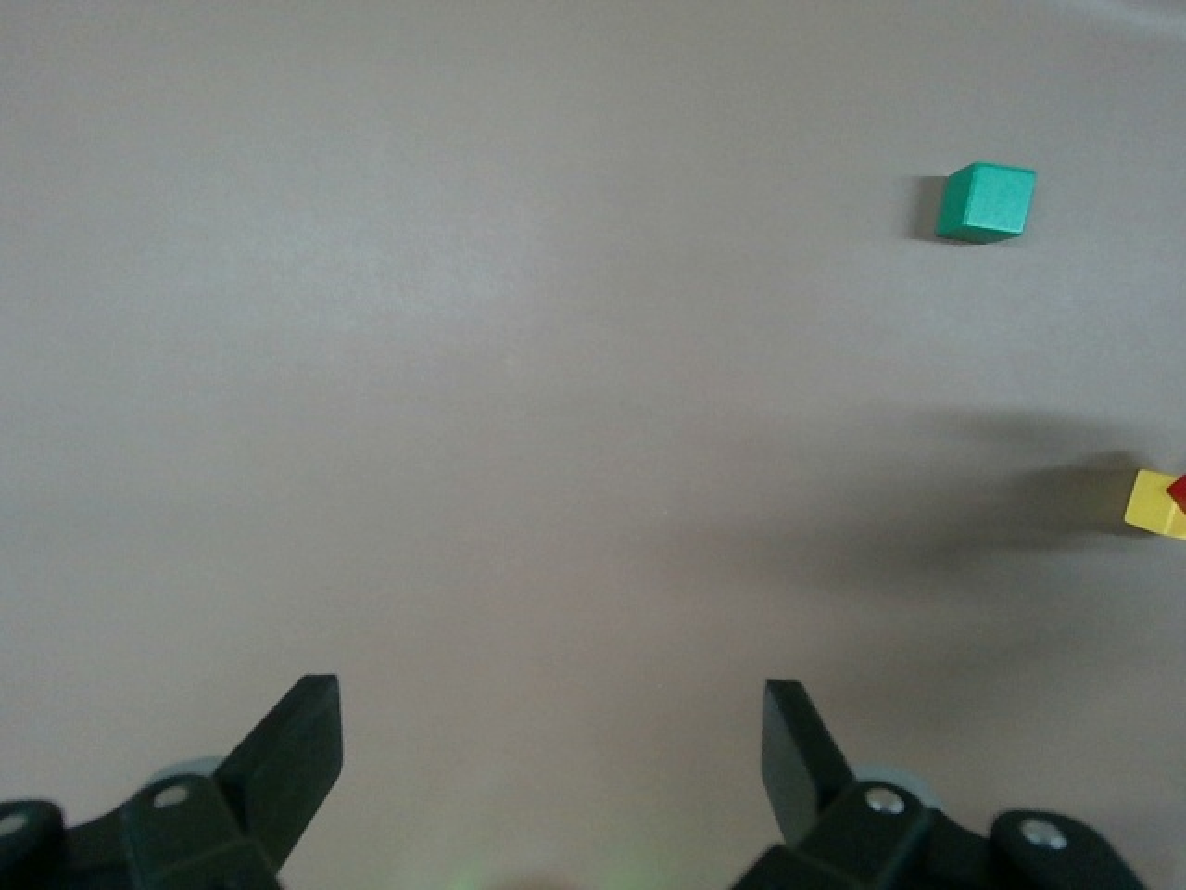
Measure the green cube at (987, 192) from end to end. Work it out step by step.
Actual size: about 6.0 cm
Opposite edges: (979, 241), (992, 163)
Size in the image = sqrt((992 - 979)^2 + (241 - 163)^2) = 79 px
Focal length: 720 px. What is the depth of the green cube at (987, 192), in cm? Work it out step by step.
Distance = focal length * actual size / size in the image = 720 * 6.0 / 79 = 54.7 cm
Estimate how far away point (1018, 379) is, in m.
0.620
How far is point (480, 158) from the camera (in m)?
0.606
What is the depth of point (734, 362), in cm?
62.5
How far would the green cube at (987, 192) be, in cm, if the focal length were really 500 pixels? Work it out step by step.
Distance = focal length * actual size / size in the image = 500 * 6.0 / 79 = 38.0 cm
